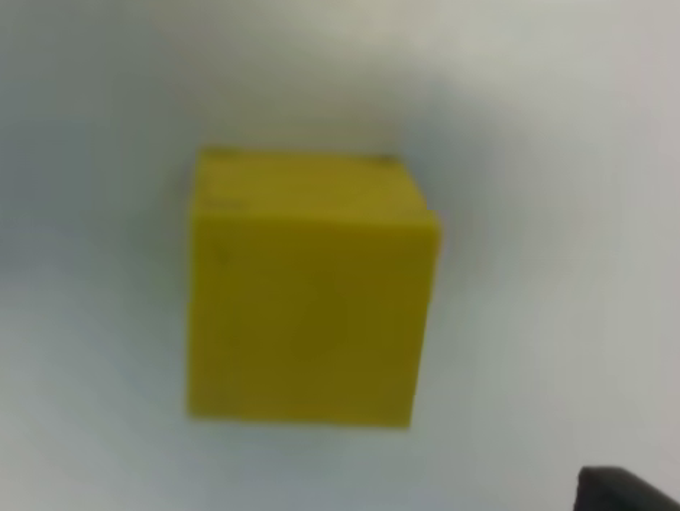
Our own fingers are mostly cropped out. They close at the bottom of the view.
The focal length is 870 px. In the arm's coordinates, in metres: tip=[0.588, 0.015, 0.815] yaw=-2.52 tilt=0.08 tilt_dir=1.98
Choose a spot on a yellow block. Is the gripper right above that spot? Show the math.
Yellow block: at (307, 285)
Going straight down, the gripper lands at: (271, 399)
Error right in the picture ≈ 0.005 m
Error up in the picture ≈ 0.021 m
Picture right, in the arm's axes = (cos(yaw), sin(yaw)) = (cos(-2.52), sin(-2.52)) = (-0.813, -0.582)
Picture up, in the arm's axes = (-sin(yaw), cos(yaw)) = (0.582, -0.813)
Move = error right · picture right + error up · picture up = 0.005 · (-0.813, -0.582) + 0.021 · (0.582, -0.813) = (0.008, -0.020) m
Goal = tip + move = (0.588, 0.015) + (0.008, -0.020) = (0.596, -0.005) m
Length of the move = √(0.008² + (-0.020)²) = 0.022 m
Lined up (within 0.02 m)? 0.022 ≥ 0.02, so no
